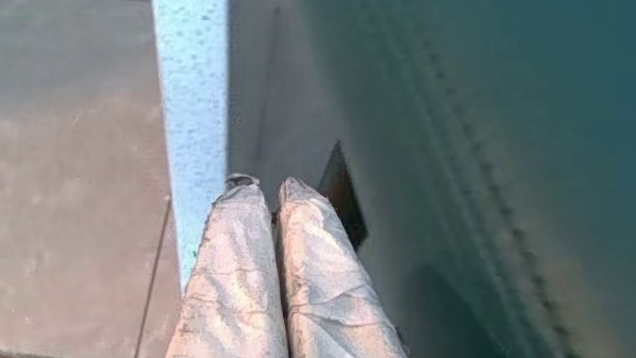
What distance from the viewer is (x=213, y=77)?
0.434 metres

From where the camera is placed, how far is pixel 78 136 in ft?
3.040

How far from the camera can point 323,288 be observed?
103mm

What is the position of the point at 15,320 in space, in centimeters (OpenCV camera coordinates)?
(-34.8, 16.2, 74.5)

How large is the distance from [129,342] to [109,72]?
17.37 inches

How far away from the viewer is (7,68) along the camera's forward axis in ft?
3.253

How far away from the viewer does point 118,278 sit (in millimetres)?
797

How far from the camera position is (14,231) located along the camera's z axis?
81.9 centimetres

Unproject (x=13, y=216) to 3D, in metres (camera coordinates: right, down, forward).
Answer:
(-0.387, 0.047, 0.832)

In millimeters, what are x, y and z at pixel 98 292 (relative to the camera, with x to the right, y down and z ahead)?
(-259, 134, 781)

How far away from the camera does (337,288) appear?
103 millimetres

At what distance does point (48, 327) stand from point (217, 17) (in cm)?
50.0

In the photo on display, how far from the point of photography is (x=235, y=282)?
102mm

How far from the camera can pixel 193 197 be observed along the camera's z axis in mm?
513

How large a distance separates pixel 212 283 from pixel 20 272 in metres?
0.770
